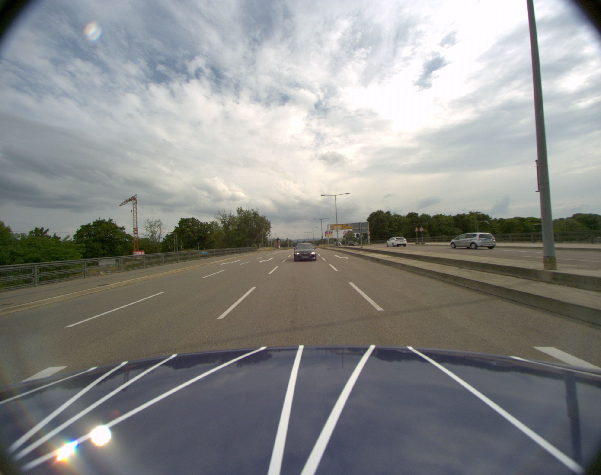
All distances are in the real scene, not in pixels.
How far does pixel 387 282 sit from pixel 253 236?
1672 inches

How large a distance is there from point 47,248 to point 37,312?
200ft

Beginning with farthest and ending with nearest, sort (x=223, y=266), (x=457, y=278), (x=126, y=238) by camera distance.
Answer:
(x=126, y=238) → (x=223, y=266) → (x=457, y=278)

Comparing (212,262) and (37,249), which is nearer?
(212,262)

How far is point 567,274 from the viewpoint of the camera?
18.6ft

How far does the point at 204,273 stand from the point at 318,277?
7708 mm

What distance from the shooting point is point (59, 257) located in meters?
44.5

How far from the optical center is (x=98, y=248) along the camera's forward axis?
57.1 m

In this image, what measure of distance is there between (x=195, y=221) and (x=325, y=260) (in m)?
67.4

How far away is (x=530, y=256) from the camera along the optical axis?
12514 millimetres

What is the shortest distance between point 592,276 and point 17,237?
7569cm

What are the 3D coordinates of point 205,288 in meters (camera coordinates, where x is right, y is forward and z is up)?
(-3.84, 8.44, -1.93)

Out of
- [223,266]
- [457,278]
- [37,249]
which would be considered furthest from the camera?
[37,249]

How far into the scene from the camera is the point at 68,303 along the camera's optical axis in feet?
23.9

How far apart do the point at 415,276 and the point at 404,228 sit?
75.3m

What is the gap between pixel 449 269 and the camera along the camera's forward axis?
871cm

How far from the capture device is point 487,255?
13.6 m

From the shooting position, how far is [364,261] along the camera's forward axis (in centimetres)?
1564

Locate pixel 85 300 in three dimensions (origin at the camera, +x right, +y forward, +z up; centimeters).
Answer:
(-788, 770, -219)

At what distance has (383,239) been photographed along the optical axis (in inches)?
2987

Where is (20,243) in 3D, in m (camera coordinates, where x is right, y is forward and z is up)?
(-57.08, 42.87, -0.76)

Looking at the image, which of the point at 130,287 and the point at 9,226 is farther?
the point at 9,226

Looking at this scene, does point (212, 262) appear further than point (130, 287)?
Yes
